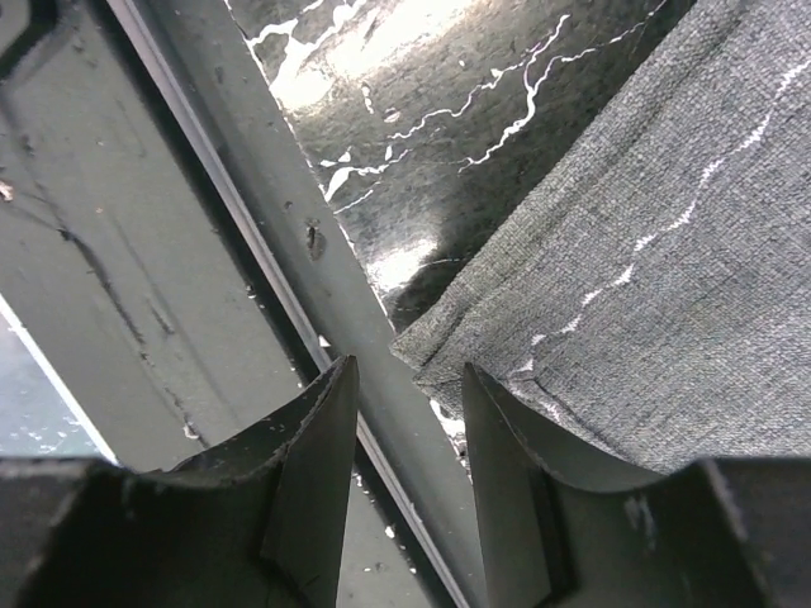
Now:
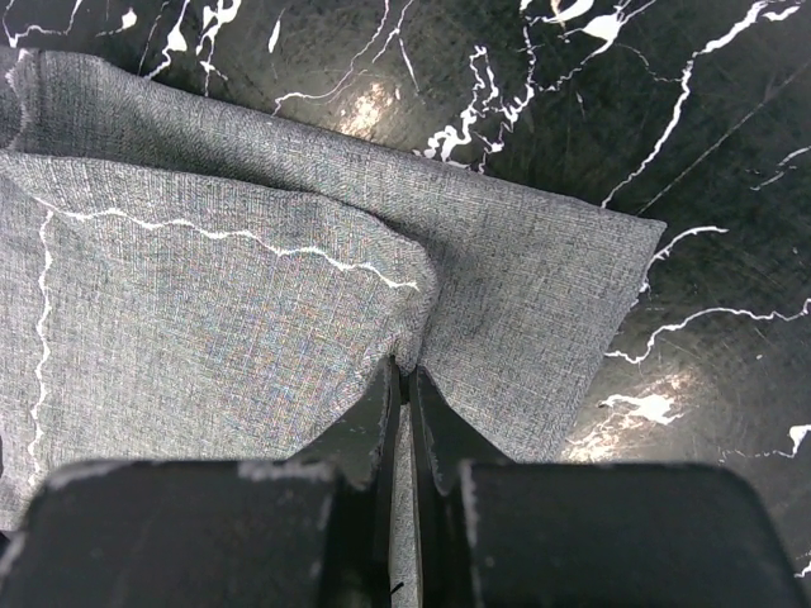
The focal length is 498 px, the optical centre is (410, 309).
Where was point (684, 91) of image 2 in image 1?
out of view
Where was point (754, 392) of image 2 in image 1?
out of view
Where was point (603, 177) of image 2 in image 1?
out of view
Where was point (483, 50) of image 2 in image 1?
out of view
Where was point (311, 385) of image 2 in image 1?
out of view
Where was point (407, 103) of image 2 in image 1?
out of view
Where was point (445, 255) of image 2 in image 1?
out of view
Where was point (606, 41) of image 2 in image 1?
out of view
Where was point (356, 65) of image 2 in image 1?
out of view
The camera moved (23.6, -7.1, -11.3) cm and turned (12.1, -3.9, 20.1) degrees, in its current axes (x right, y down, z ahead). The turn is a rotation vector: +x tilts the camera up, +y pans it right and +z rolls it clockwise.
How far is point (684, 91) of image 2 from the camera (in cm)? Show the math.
In image 1: out of view, so can't triangulate
Depth by eye: about 14.6 cm
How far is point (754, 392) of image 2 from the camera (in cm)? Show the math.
In image 1: out of view, so can't triangulate
Depth by eye: about 16.5 cm
